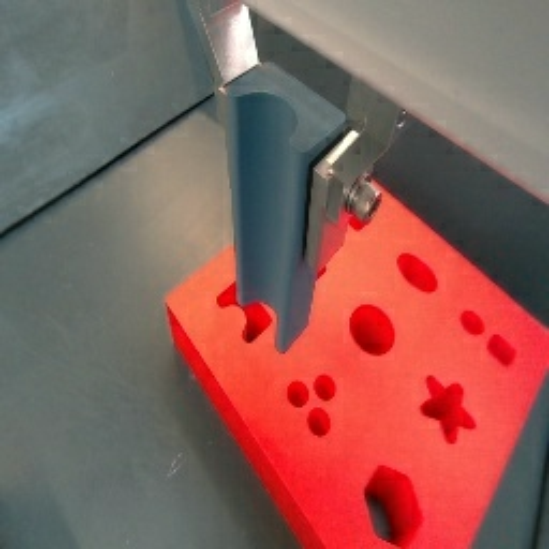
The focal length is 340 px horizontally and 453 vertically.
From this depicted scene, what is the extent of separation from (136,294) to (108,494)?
134 millimetres

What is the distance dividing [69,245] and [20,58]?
16.5 centimetres

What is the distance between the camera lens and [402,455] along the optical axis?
219 mm

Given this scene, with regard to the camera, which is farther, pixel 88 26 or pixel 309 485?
pixel 88 26

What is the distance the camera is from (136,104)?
43.0cm

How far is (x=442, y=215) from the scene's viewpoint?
372 millimetres

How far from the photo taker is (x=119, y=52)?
420mm

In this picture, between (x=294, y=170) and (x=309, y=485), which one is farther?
(x=309, y=485)

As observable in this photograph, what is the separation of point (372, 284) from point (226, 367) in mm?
135

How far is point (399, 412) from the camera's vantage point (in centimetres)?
23.3

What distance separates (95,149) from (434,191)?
0.395 m

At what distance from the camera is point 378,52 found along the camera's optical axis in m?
0.072

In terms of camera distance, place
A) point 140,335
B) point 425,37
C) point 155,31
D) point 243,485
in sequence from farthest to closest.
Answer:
point 155,31
point 140,335
point 243,485
point 425,37

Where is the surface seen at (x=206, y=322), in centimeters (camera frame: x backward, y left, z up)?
(-25.6, 4.7, -2.8)

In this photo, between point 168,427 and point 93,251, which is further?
point 93,251

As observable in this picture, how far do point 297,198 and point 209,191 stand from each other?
30.1cm

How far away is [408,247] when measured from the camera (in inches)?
12.22

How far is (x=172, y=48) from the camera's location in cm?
46.3

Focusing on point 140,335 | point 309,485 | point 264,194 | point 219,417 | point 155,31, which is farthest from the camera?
point 155,31

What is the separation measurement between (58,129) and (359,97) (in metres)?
0.388

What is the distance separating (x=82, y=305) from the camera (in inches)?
12.32

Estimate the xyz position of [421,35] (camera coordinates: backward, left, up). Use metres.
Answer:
(-0.066, -0.030, 0.036)

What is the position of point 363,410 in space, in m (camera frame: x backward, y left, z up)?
(-0.232, -0.066, -0.071)
